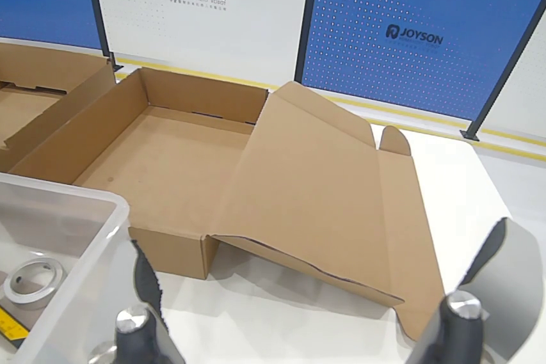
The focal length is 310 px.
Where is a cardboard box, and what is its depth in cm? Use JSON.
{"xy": [300, 190], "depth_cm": 36.0}
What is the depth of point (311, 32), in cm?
212.5
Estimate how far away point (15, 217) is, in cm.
27.0
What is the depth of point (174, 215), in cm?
36.4
